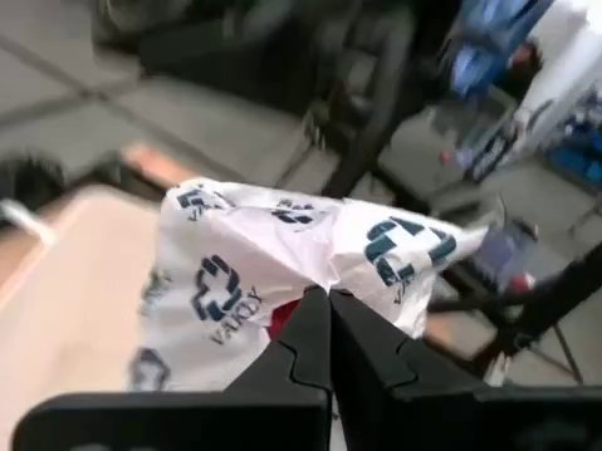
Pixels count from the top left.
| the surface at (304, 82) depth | 8 inches |
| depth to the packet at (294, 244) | 5 inches |
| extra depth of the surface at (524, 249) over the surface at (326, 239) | 36 inches |
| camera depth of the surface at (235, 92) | 7 inches |
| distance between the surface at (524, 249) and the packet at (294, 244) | 43 inches |
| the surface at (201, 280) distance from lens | 5 inches |
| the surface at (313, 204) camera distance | 5 inches |
